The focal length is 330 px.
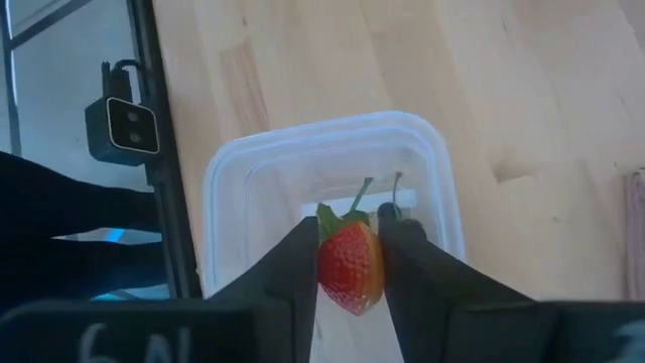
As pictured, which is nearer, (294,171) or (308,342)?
(308,342)

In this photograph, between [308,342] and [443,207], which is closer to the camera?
[308,342]

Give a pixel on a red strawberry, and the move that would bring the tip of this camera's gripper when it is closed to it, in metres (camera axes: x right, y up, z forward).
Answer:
(351, 271), offset (-0.003, -0.007, -0.017)

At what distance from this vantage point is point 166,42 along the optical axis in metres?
0.309

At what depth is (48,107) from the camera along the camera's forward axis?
55.72 inches

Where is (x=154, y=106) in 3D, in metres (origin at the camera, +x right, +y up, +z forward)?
(-0.152, 0.068, 0.293)

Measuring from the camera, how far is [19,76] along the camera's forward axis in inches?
59.16

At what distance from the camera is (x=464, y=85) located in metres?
0.213

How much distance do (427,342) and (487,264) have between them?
14.9 cm

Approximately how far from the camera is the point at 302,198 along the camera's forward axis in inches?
9.61

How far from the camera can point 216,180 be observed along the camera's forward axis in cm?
17.0

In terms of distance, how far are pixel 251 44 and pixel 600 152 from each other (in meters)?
0.256

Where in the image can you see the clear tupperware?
[230,172]

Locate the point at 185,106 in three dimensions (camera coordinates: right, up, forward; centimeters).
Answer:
(-12.3, 6.8, 29.3)

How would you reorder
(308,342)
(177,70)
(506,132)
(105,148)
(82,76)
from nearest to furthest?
(308,342)
(506,132)
(105,148)
(177,70)
(82,76)

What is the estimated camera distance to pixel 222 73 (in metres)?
0.282

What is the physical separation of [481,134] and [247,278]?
0.189 meters

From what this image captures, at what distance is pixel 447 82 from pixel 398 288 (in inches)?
6.88

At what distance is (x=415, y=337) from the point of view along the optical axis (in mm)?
74
